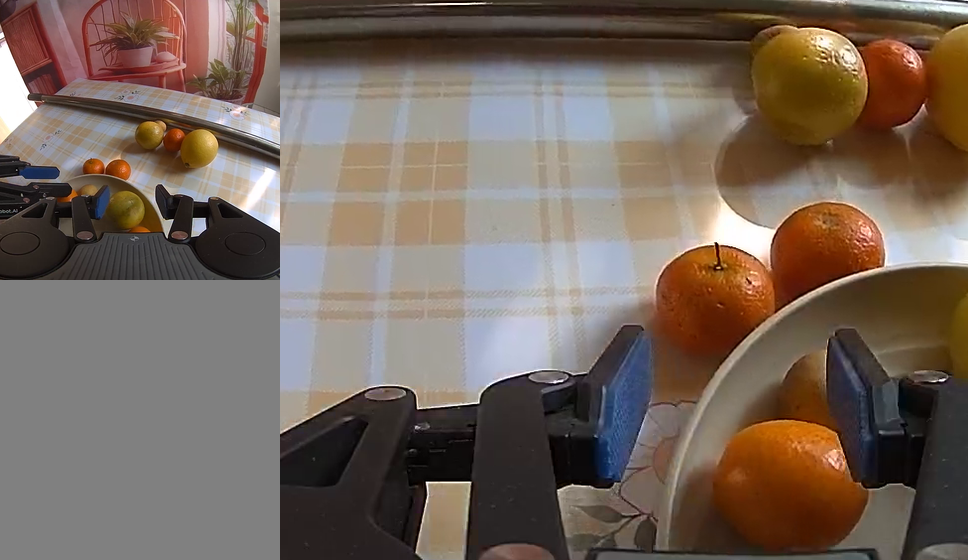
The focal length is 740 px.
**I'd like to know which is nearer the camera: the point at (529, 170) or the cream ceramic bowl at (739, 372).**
the cream ceramic bowl at (739, 372)

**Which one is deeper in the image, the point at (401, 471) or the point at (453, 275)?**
the point at (453, 275)

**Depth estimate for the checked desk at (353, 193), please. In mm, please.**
254 mm

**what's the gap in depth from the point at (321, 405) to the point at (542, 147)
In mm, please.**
71 mm

